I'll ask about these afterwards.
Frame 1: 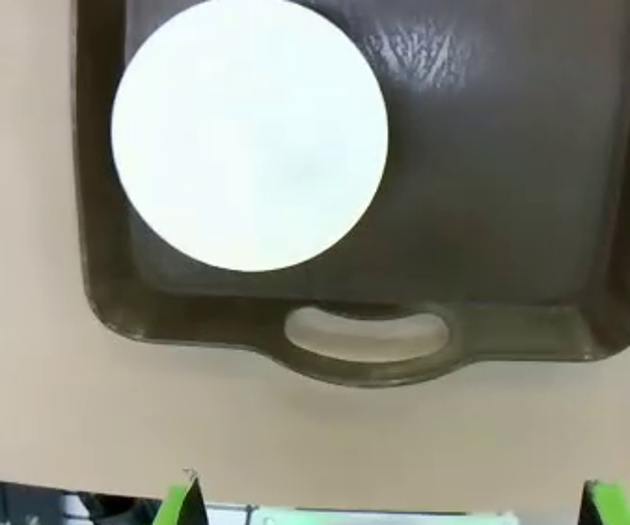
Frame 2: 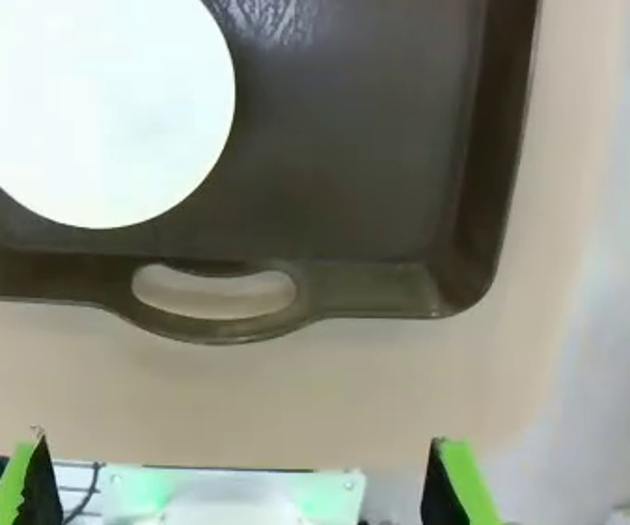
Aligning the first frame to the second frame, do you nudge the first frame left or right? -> left
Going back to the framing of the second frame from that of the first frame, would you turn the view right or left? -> right
